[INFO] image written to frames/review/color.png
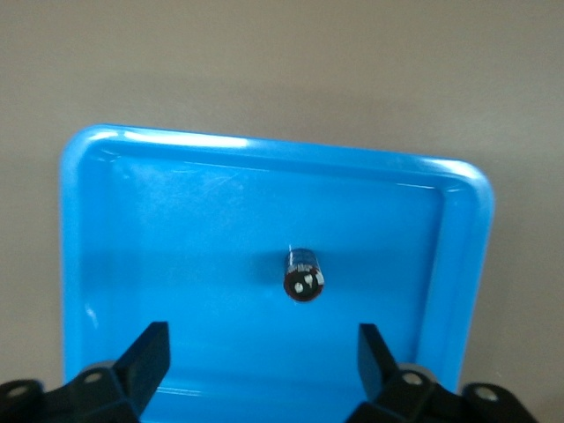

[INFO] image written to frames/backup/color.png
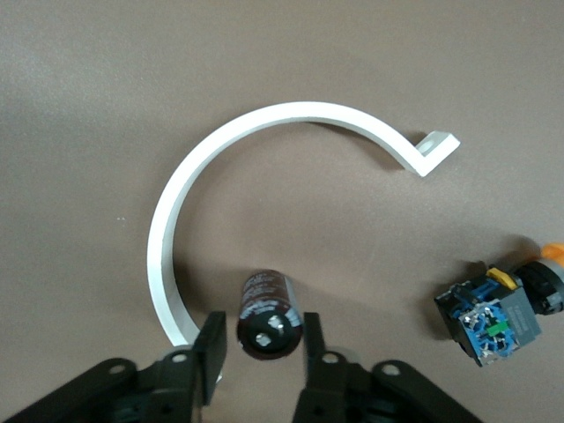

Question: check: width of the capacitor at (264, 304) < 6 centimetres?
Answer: yes

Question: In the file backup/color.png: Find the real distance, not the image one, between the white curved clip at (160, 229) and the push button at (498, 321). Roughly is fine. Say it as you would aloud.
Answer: eighteen centimetres

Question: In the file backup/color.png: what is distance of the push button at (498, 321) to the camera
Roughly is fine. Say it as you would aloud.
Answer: seventeen centimetres

